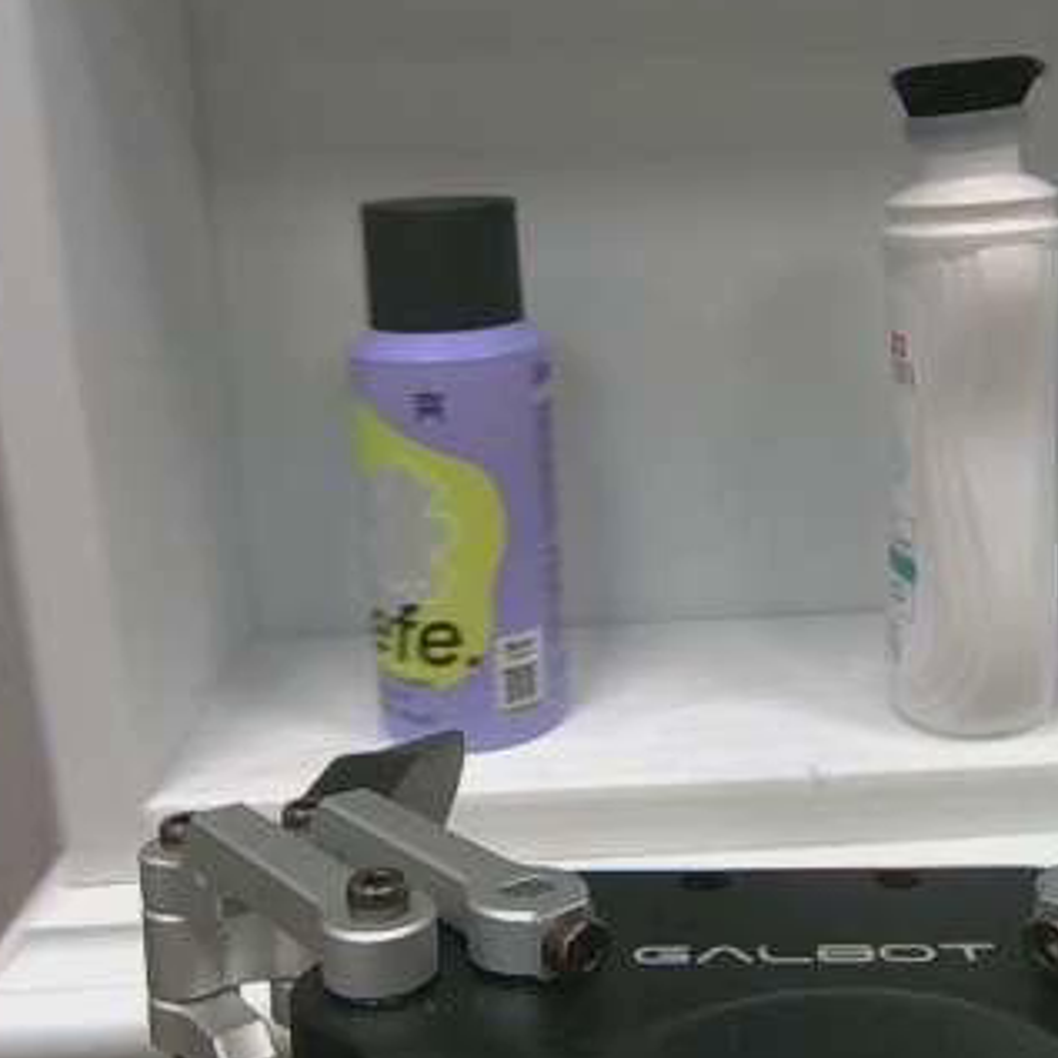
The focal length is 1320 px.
Edge to edge, how wide is the purple bottle at (448, 372)?
Options: 56 mm | 39 mm
39 mm
How wide is the black cap at (442, 255) where the fingers would close on it?
Options: 15 mm | 31 mm
31 mm
The purple bottle at (448, 372) length?
Options: 119 mm | 70 mm | 347 mm | 203 mm
119 mm
